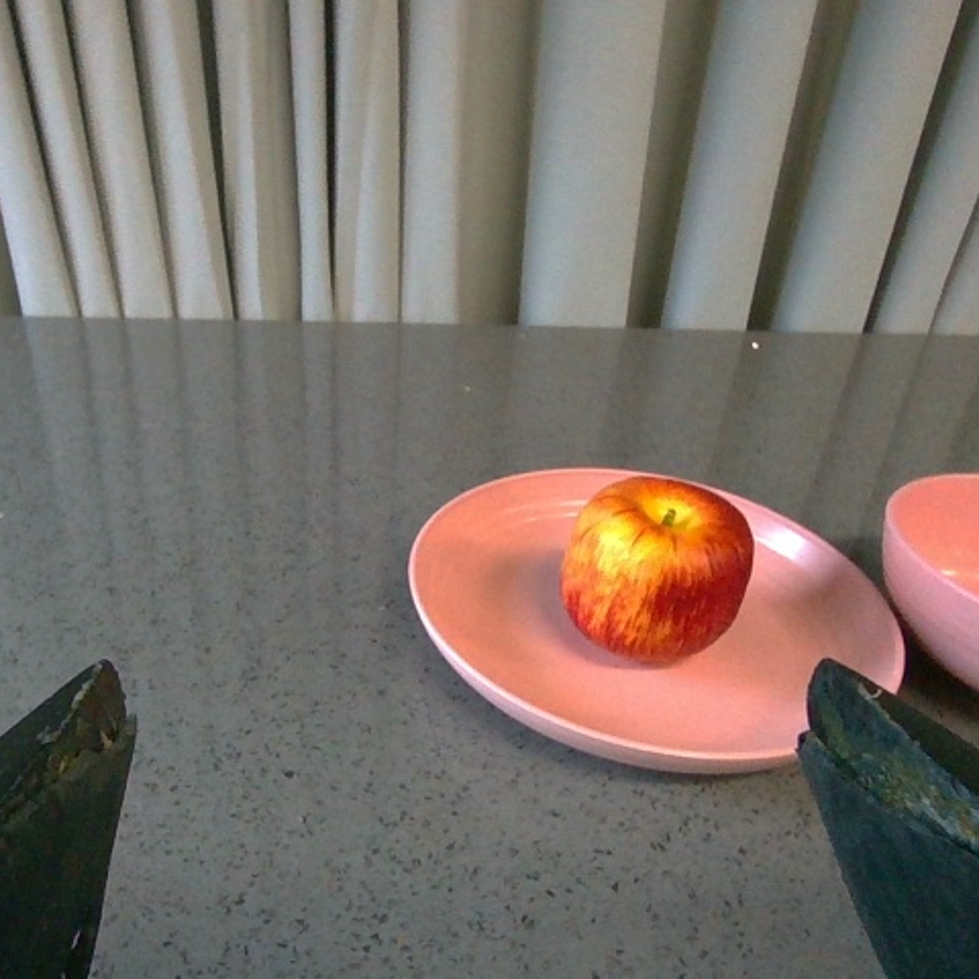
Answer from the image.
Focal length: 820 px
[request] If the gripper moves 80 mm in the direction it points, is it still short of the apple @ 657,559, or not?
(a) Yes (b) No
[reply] a
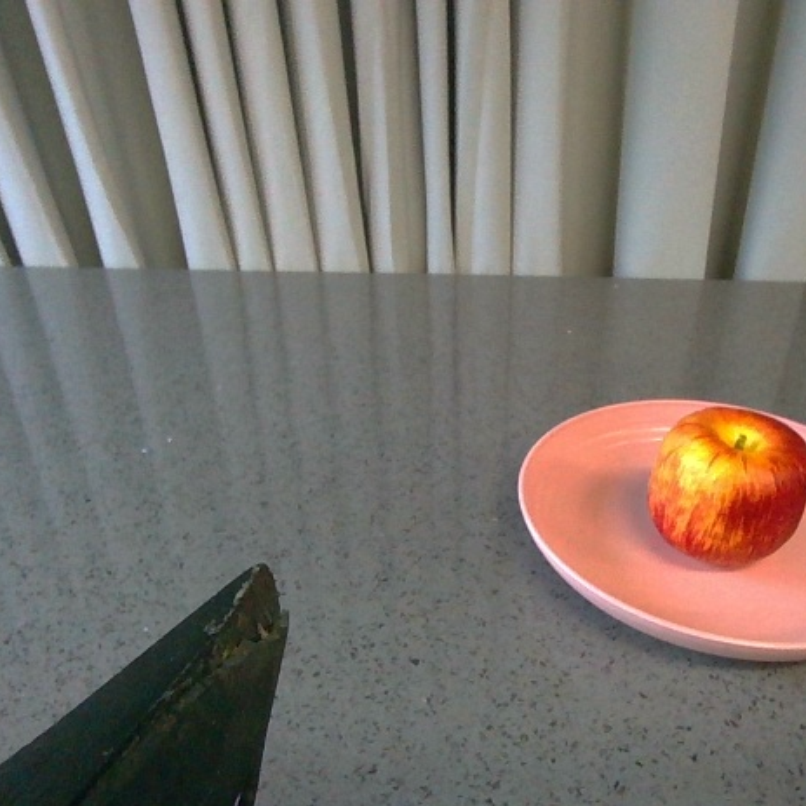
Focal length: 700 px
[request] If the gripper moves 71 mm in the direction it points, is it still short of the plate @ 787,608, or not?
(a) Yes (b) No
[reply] a
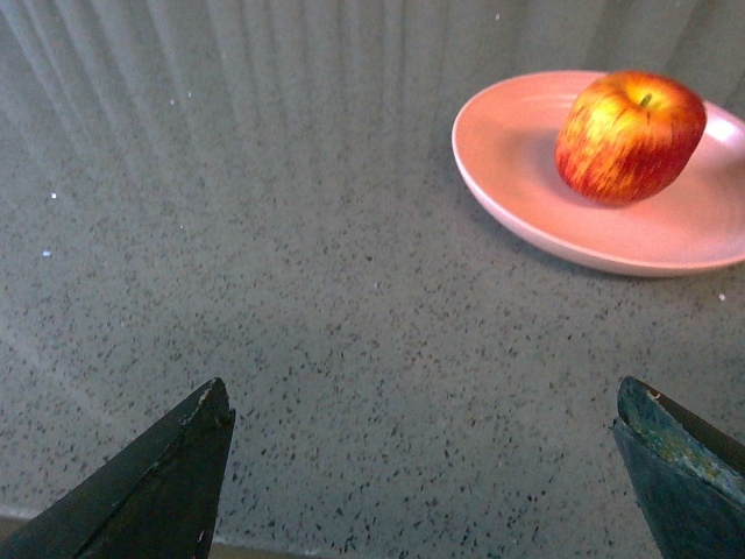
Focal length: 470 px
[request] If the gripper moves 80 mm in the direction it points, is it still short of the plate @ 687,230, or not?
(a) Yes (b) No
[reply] a
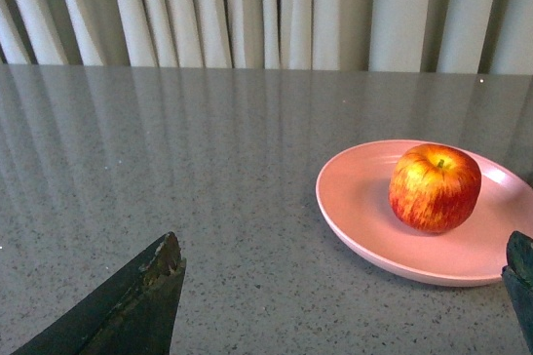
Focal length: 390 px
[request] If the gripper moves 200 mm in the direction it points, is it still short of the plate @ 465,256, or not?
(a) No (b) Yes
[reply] a
